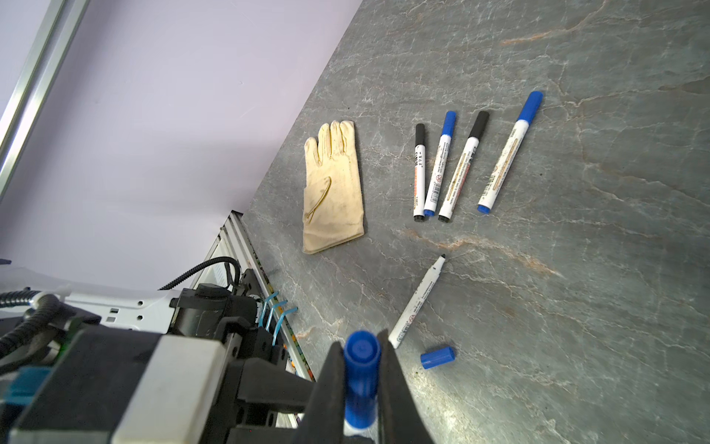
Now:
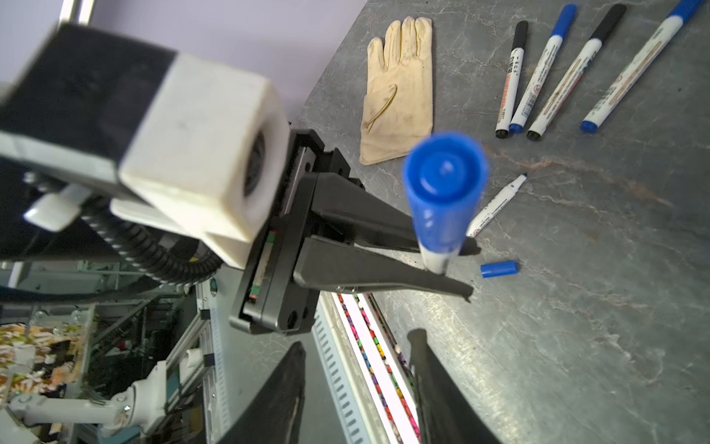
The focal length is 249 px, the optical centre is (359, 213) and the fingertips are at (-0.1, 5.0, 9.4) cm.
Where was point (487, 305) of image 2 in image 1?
[435, 400]
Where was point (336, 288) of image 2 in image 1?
out of view
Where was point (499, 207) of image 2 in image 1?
[427, 290]
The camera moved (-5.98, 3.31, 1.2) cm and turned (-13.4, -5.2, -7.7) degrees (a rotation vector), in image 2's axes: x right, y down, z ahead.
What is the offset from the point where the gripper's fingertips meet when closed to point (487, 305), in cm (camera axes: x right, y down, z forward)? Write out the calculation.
Match in image 1: (435, 400)
Lens distortion: small
Corrected for the turn = (435, 400) rotated by (13.4, 5.2, 7.7) degrees = (429, 333)
Shift in x = 429 - 487 = -58 px
Pixels from centre = 429 - 359 = 70 px
Depth = (focal length * move right - pixels from centre * move ahead) / shift = (249 * (-5.98) - 70 * 1.2) / (-58) = (-1489.02 - 84) / (-58) = -1573.02 / (-58) = 27.1 cm
Right of the camera: about 14.0 cm
Down from the camera: about 9.3 cm
Offset = (right, down, depth) - fingertips = (14.0, 9.3, 27.1) - (-0.1, 5.0, 9.4) = (14.1, 4.3, 17.7) cm
Would closing now pinch that exact spot? no
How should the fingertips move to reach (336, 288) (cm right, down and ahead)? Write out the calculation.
Match in image 1: out of view, so can't triangulate
Depth by eye: about 12.3 cm
Right of the camera: about -1.1 cm
Down from the camera: about 3.4 cm
Offset = (right, down, depth) - fingertips = (-1.1, 3.4, 12.3) - (-0.1, 5.0, 9.4) = (-1.0, -1.6, 2.9) cm
Would closing now pinch that exact spot? no
